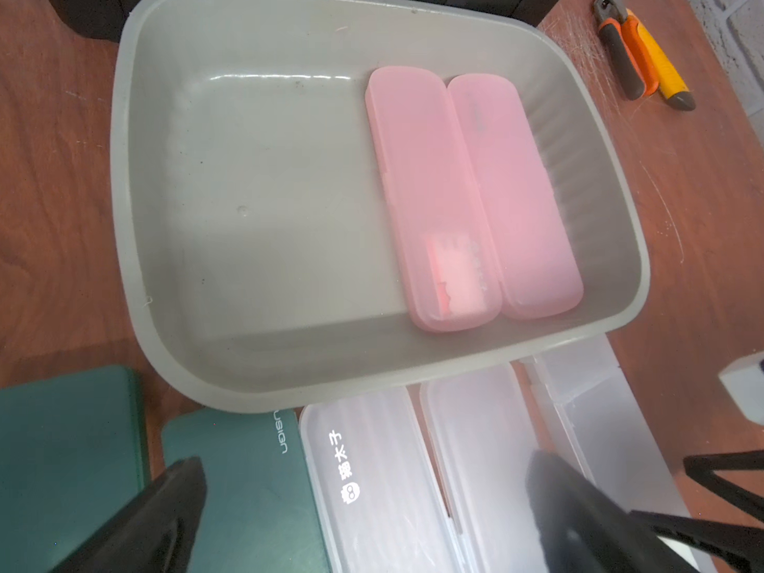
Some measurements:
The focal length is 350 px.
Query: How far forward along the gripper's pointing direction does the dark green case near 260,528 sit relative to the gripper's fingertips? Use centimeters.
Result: roughly 4.4 centimeters
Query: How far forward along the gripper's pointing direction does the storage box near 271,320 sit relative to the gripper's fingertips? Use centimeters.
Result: roughly 13.2 centimeters
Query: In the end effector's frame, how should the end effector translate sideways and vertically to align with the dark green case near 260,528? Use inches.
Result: left: 2.2 inches, then down: 4.2 inches
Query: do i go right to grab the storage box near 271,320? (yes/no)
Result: no
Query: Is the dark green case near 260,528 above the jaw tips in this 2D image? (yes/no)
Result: no
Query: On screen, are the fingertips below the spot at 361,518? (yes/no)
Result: no
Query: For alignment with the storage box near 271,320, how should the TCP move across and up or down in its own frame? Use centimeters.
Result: left: 6.6 centimeters, then down: 4.6 centimeters
